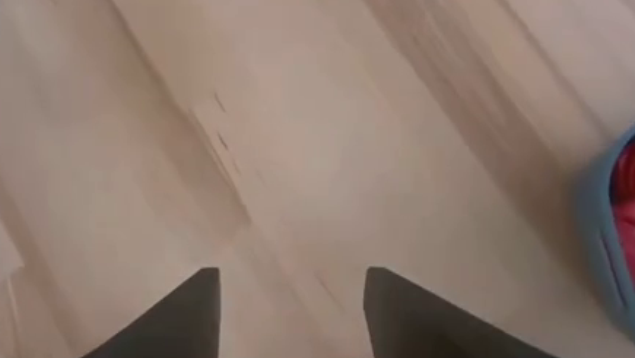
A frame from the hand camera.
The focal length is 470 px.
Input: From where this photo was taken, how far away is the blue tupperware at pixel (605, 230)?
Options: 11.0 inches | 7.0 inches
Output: 7.0 inches
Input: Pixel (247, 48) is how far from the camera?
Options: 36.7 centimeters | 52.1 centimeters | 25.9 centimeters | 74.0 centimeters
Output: 25.9 centimeters
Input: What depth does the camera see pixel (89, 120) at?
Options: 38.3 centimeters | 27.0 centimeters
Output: 27.0 centimeters
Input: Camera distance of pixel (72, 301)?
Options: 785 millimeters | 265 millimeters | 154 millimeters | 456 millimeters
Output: 265 millimeters
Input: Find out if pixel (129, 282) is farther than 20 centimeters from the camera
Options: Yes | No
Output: Yes
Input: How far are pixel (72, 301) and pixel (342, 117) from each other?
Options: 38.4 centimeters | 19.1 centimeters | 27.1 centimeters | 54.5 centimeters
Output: 19.1 centimeters
